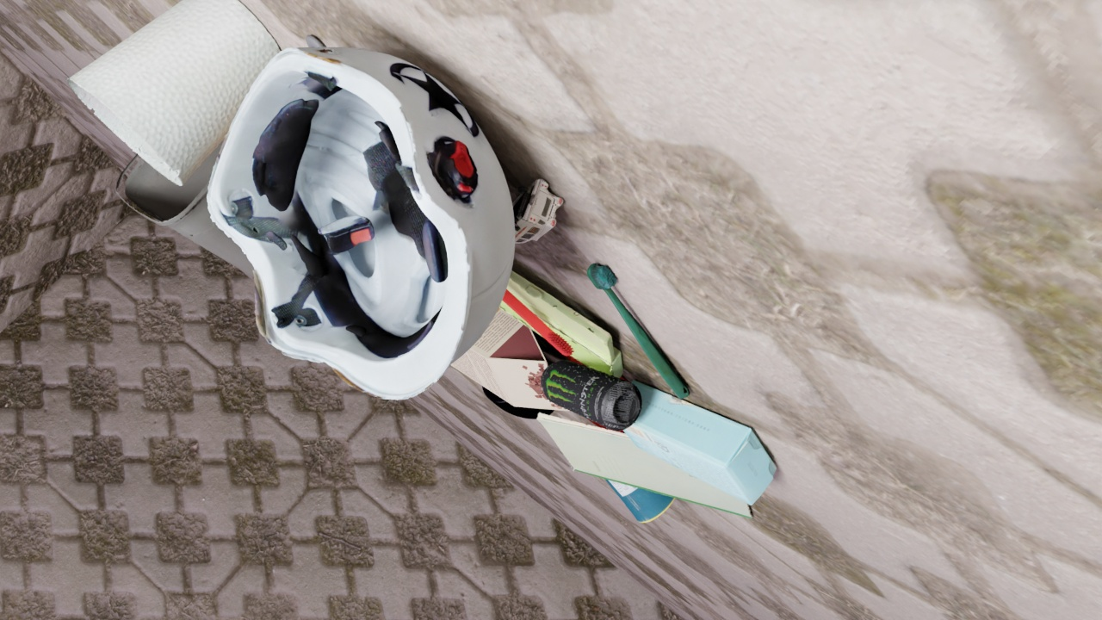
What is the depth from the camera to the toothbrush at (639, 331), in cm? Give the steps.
Edges: (593, 264), (688, 395)
Physical size across the view: about 15.0 cm
Apparent size = sqrt((688 - 593)^2 + (395 - 264)^2) = 162 px
Focal length: about 790 px
Depth = focal length * physical size / apparent size = 790 * 15.0 / 162 = 73.1 cm
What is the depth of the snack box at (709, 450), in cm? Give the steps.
Edges: (640, 411), (773, 479)
Physical size across the view: about 15.8 cm
Apparent size = sqrt((773 - 640)^2 + (479 - 411)^2) = 149 px
Depth = focal length * physical size / apparent size = 790 * 15.8 / 149 = 83.8 cm
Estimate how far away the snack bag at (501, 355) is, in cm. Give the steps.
Edges: (473, 345), (565, 410)
Physical size across the view: about 14.3 cm
Apparent size = sqrt((565 - 473)^2 + (410 - 345)^2) = 113 px
Depth = focal length * physical size / apparent size = 790 * 14.3 / 113 = 100.0 cm
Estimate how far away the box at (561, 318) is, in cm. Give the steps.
Edges: (505, 291), (623, 367)
Physical size across the view: about 15.3 cm
Apparent size = sqrt((623 - 505)^2 + (367 - 291)^2) = 140 px
Depth = focal length * physical size / apparent size = 790 * 15.3 / 140 = 86.3 cm
